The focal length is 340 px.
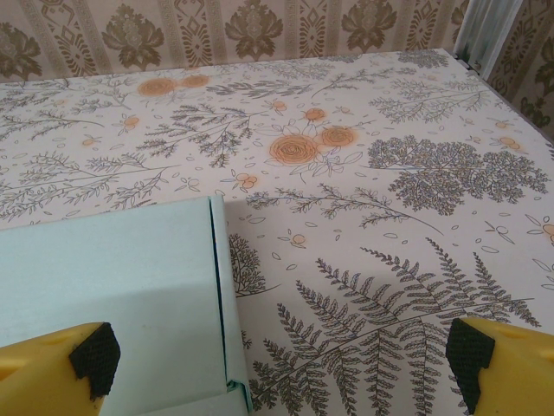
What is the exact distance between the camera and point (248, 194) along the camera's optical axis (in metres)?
0.245

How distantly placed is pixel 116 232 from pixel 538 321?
0.223m

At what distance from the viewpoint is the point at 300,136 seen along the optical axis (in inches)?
11.51

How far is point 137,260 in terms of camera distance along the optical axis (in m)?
0.156

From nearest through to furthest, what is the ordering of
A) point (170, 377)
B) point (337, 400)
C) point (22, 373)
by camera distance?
point (22, 373)
point (170, 377)
point (337, 400)

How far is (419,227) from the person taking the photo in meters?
0.221

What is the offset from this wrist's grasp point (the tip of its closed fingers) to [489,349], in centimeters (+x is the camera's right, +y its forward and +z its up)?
(4.8, -1.6, 0.3)

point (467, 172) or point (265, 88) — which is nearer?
point (467, 172)

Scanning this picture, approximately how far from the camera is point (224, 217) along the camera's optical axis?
176mm

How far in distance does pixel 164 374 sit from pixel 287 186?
0.156m

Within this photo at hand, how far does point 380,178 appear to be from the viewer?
253 millimetres

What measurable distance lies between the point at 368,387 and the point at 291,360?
0.038 m

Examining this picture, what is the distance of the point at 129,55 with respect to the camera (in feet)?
1.329

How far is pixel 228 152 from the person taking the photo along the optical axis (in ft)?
0.916

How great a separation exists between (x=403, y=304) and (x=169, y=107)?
0.898ft

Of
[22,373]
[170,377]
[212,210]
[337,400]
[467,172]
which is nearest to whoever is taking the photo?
[22,373]

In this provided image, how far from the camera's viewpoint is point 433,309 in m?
0.182

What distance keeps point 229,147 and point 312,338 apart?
0.172 metres

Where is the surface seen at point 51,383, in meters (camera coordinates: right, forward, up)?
(-0.046, 0.068, -0.036)

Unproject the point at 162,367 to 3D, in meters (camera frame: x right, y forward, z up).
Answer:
(-0.043, 0.124, -0.059)

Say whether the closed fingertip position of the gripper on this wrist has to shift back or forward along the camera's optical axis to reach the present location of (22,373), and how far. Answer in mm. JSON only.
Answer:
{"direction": "back", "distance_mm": 29}

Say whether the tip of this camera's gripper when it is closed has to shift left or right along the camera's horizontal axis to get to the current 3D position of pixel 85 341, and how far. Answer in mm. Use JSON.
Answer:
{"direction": "left", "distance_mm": 47}

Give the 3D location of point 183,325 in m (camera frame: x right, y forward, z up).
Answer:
(-0.039, 0.135, -0.047)

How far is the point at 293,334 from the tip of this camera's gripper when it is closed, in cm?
8.7

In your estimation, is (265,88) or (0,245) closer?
(0,245)

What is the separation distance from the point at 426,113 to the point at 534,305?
192 millimetres
